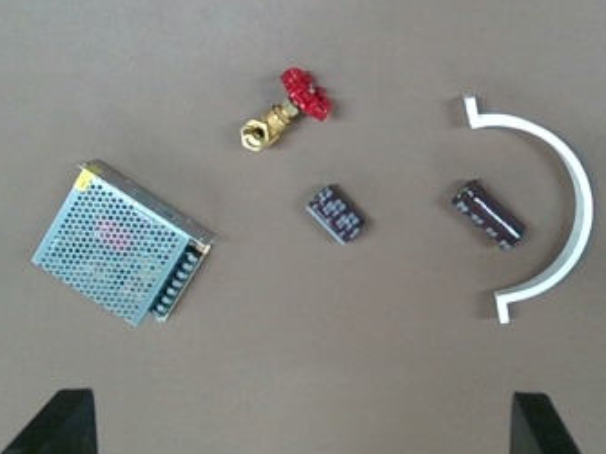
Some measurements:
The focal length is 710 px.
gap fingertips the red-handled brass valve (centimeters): 42
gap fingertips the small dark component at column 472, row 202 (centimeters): 45
